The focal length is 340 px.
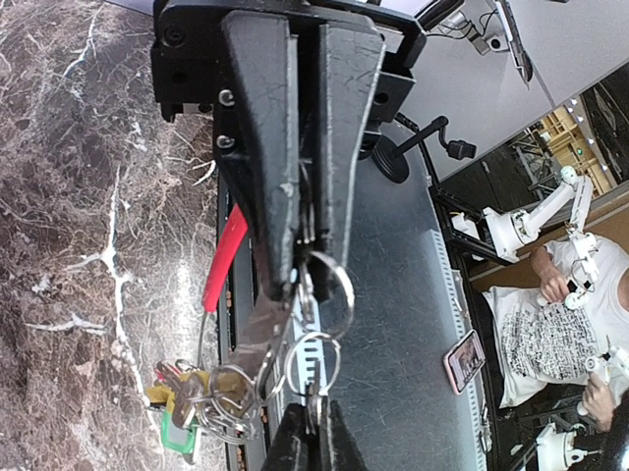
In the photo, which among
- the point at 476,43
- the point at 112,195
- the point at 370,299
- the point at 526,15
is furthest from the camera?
the point at 526,15

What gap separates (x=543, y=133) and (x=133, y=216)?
685.2cm

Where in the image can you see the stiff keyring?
(224, 399)

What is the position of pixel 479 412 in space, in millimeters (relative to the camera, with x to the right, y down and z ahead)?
(329, 334, 525)

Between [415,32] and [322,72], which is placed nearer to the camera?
[322,72]

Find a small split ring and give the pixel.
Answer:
(312, 336)

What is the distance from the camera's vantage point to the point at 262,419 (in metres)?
0.30

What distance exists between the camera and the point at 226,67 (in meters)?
0.09

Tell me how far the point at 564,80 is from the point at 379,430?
1.31 meters

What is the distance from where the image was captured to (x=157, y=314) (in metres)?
0.28

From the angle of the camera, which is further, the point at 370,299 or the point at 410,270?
the point at 410,270

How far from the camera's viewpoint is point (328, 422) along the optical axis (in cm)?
7.7

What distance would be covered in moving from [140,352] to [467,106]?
115.5 cm

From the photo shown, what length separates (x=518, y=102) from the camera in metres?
1.01

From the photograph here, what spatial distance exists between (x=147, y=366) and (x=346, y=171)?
0.851ft

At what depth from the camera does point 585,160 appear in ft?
14.33

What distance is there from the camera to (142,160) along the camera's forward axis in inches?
13.06

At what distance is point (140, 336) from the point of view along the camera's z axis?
0.860 ft

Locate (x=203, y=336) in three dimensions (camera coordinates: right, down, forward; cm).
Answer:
(-9.6, 9.3, 29.9)
